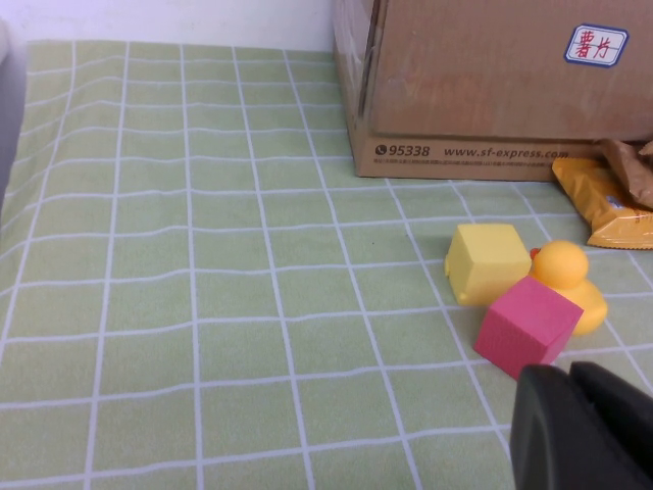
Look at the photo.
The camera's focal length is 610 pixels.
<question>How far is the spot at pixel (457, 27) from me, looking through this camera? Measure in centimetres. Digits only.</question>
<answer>39.5</answer>
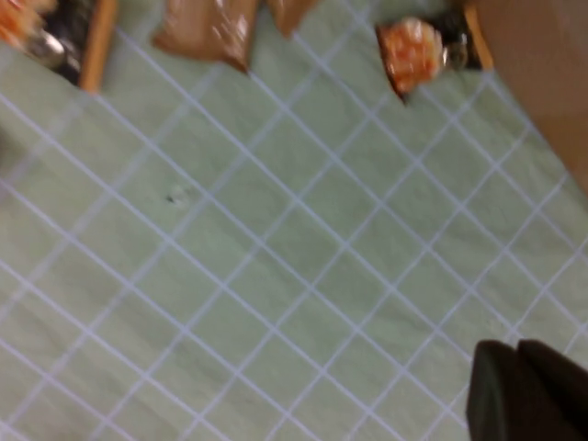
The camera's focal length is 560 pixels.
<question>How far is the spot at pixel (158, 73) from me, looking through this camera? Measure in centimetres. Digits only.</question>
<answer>36.8</answer>
